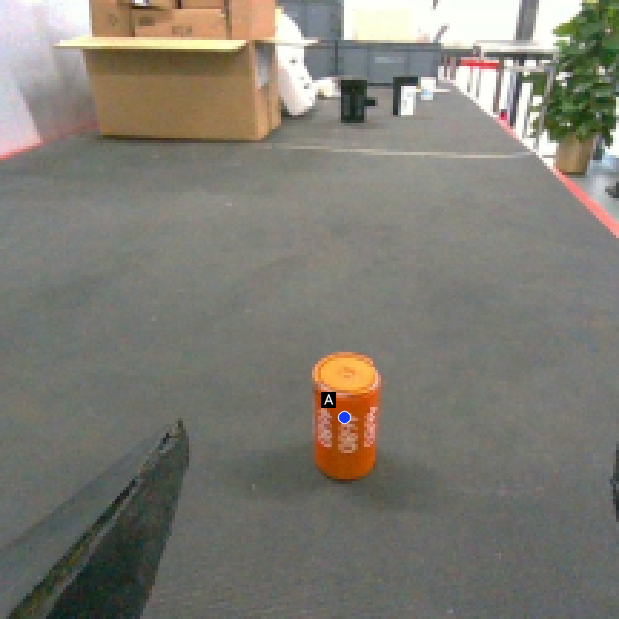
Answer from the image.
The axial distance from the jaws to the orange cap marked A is 18 centimetres.
